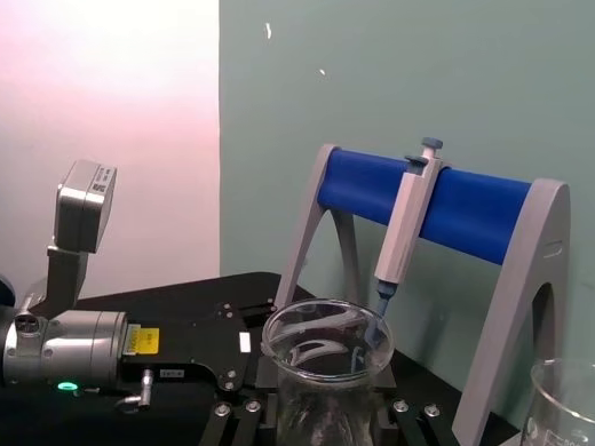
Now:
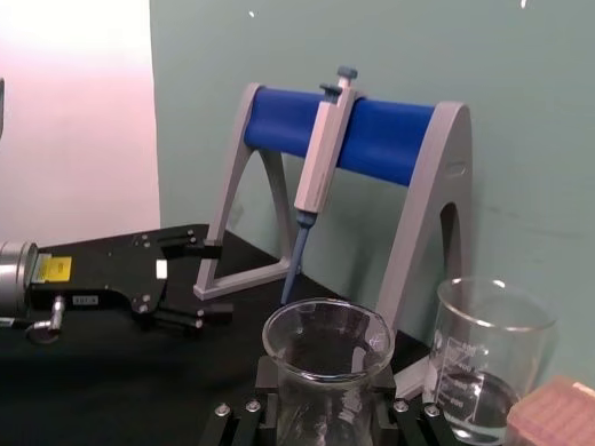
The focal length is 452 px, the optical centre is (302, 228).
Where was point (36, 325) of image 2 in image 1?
[126, 399]
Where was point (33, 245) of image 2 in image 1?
[124, 317]
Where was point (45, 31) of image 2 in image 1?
[124, 86]
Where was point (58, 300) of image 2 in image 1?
[147, 373]
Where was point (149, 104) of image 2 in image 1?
[214, 152]
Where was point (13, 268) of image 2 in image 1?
[107, 341]
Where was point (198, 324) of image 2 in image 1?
hidden
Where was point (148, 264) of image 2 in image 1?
[231, 337]
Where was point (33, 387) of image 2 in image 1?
out of view
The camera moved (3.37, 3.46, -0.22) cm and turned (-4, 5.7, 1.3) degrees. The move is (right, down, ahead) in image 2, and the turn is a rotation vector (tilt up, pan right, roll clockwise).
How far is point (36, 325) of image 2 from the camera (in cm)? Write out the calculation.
Same point in image 1: (126, 399)
Lens distortion: small
With the camera's turn undone = (126, 399) rotated by (4, -5.7, -1.3) degrees = (81, 375)
Disparity in y = 375 - 325 = 50 px
Pixels from centre = 375 - 228 = 147 px
Depth = (focal length * move down - pixels from centre * move ahead) / disparity = (452 * 3.46 - 147 * (-0.22)) / 50 = (1563.92 - (-32.34)) / 50 = 1596.26 / 50 = 31.9 cm
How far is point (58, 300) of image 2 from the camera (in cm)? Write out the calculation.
Same point in image 1: (147, 373)
Lens distortion: small
With the camera's turn undone = (147, 373) rotated by (4, -5.7, -1.3) degrees = (102, 348)
Disparity in y = 348 - 300 = 48 px
Pixels from centre = 348 - 228 = 120 px
Depth = (focal length * move down - pixels from centre * move ahead) / disparity = (452 * 3.46 - 120 * (-0.22)) / 48 = (1563.92 - (-26.4)) / 48 = 1590.32 / 48 = 33.1 cm
